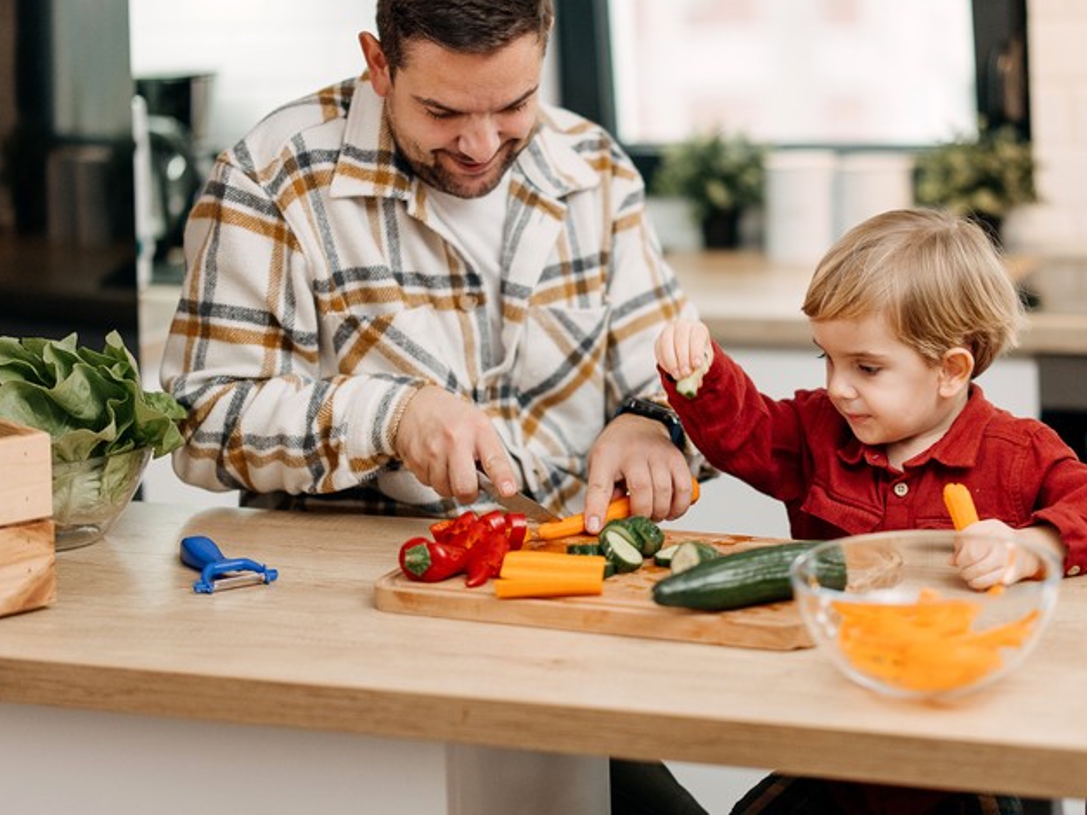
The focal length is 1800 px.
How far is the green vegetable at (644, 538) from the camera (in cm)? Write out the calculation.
Edge pixels: (631, 516), (655, 554)
Physical size ≈ 4.8 cm
Size in the image = √((655 − 631)² + (554 − 516)²) = 45 px
Distance = focal length × physical size ÷ size in the image = 1800 × 4.8 ÷ 45 = 192.0 cm
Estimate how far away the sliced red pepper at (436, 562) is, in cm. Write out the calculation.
Edge pixels: (398, 552), (463, 571)
Physical size ≈ 7.0 cm
Size in the image = √((463 − 398)² + (571 − 552)²) = 68 px
Distance = focal length × physical size ÷ size in the image = 1800 × 7.0 ÷ 68 = 185.3 cm
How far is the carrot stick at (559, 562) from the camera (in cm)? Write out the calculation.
Edge pixels: (502, 564), (605, 563)
Physical size ≈ 10.4 cm
Size in the image = √((605 − 502)² + (564 − 563)²) = 103 px
Distance = focal length × physical size ÷ size in the image = 1800 × 10.4 ÷ 103 = 181.7 cm
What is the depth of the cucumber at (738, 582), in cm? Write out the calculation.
Edge pixels: (651, 597), (844, 563)
Physical size ≈ 18.7 cm
Size in the image = √((844 − 651)² + (597 − 563)²) = 196 px
Distance = focal length × physical size ÷ size in the image = 1800 × 18.7 ÷ 196 = 171.7 cm
